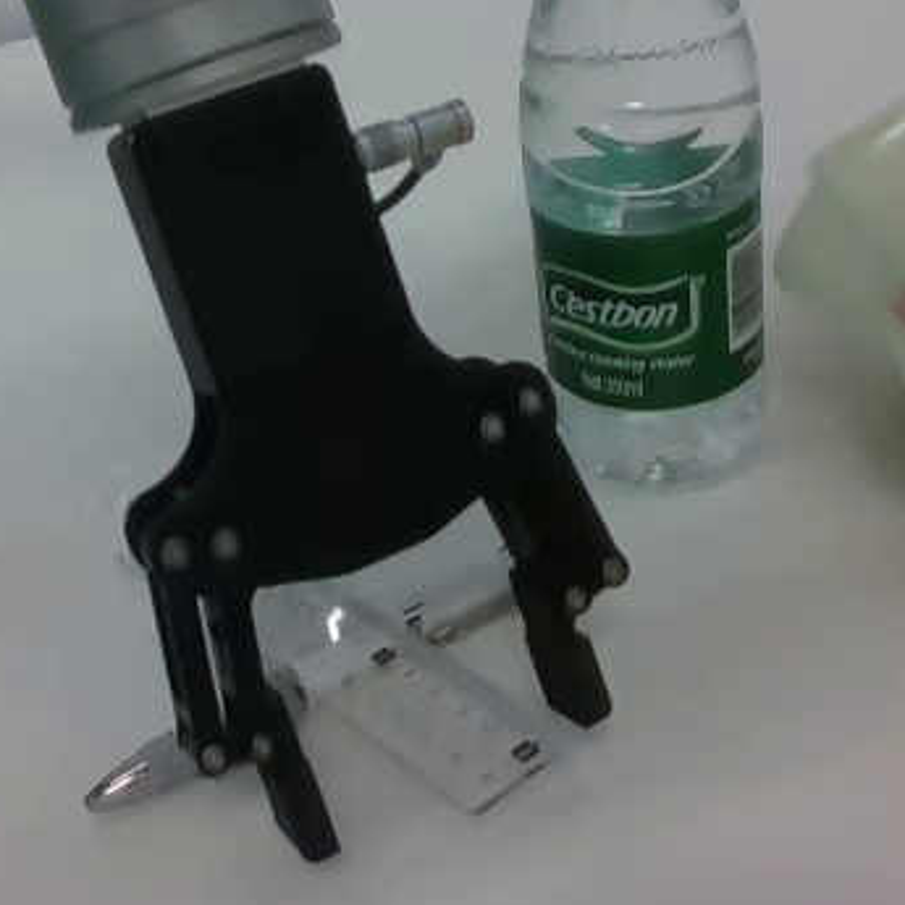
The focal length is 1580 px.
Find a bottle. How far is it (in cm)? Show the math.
Location: (641, 87)
Endpoints: (523, 136), (762, 136)
Size in the image = 762 - 523 = 239 px
Actual size ~ 5.8 cm
Distance from the camera = focal length * actual size / size in the image = 1580 * 5.8 / 239 = 38.3 cm
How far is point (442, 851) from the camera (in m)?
0.341
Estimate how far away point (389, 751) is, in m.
0.366
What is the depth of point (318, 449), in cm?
29.7
